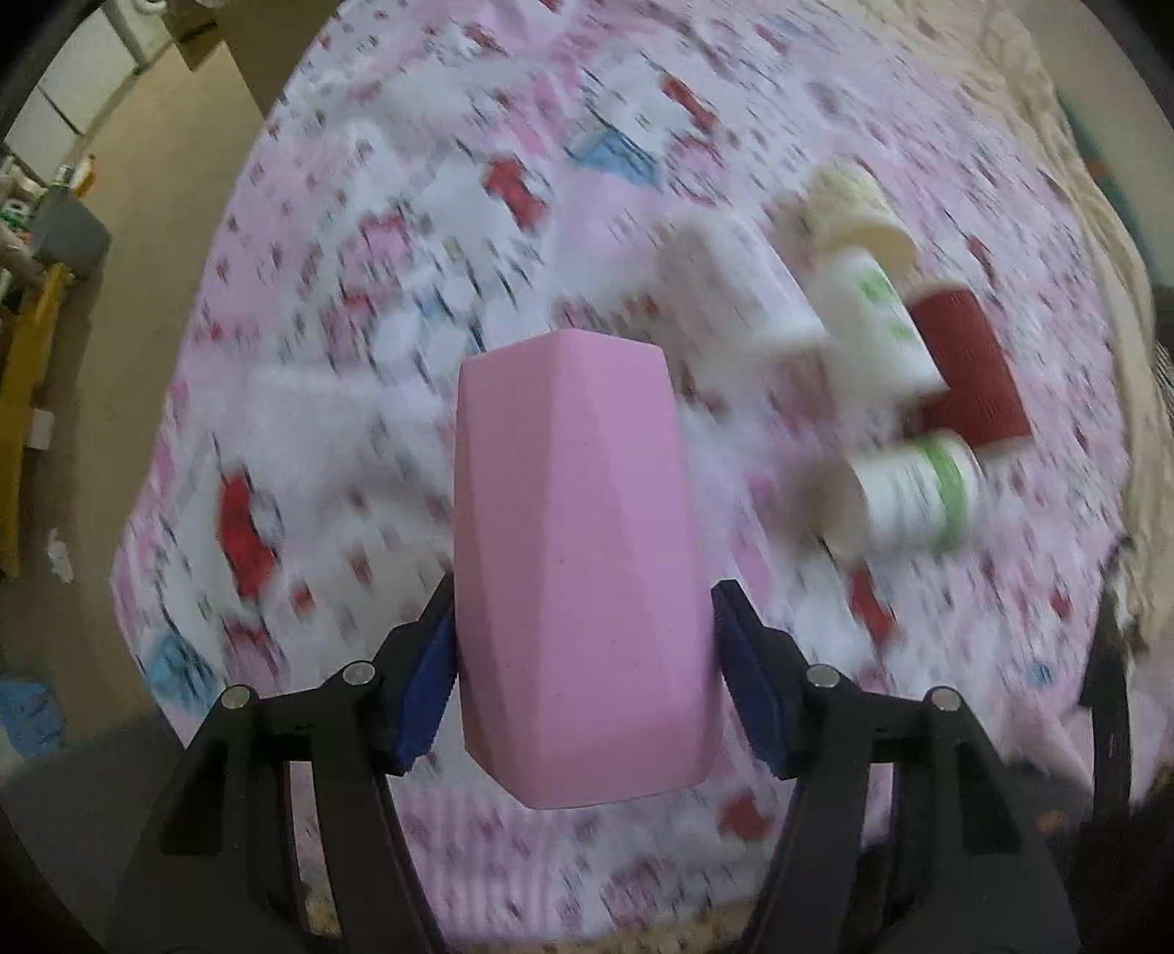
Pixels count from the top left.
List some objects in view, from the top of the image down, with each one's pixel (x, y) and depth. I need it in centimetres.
- white paper cup: [846, 206]; 19.5 cm
- white paper cup: [734, 308]; 16.2 cm
- white paper cup: [880, 355]; 18.2 cm
- white paper cup: [926, 492]; 17.9 cm

